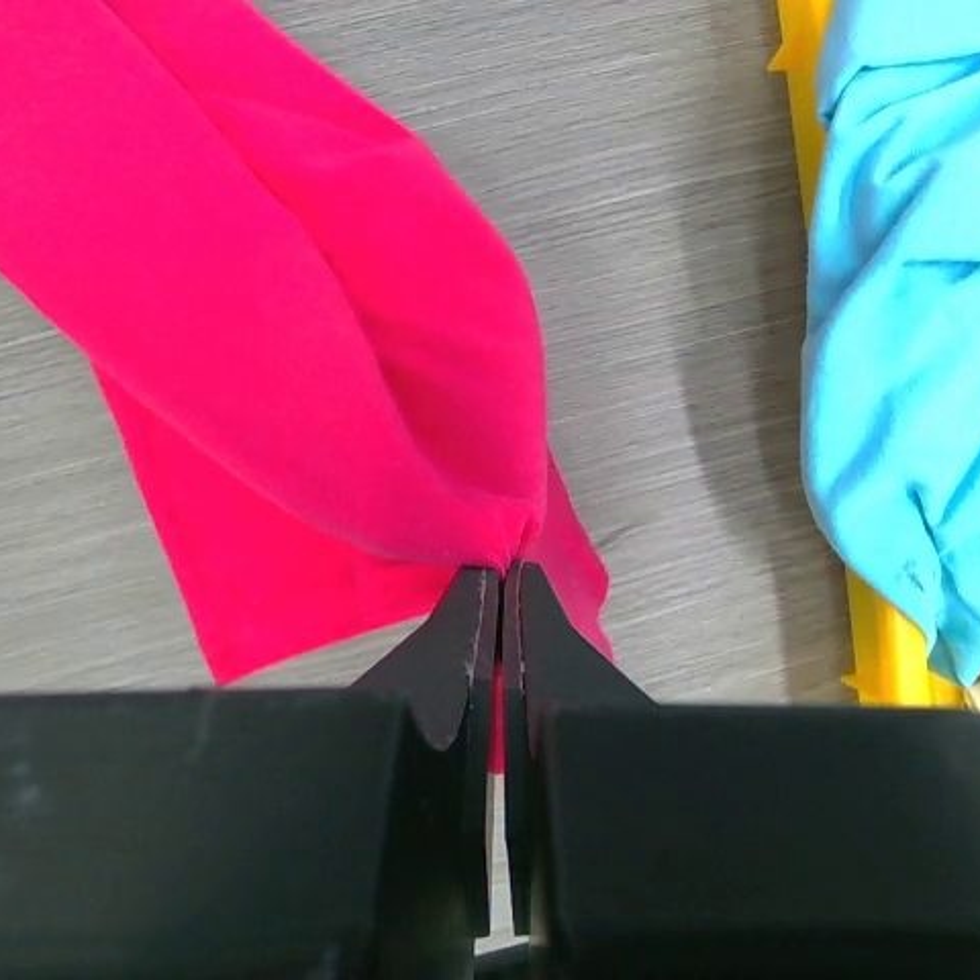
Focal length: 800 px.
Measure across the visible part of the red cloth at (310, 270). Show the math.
Real size ≈ 15.9 cm
Opposite edges: (113, 411), (446, 174)
Size in pixels = √((446 − 113)² + (411 − 174)²) = 409 px
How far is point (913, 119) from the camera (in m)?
0.23
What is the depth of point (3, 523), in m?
0.31
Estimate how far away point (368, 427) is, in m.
0.23
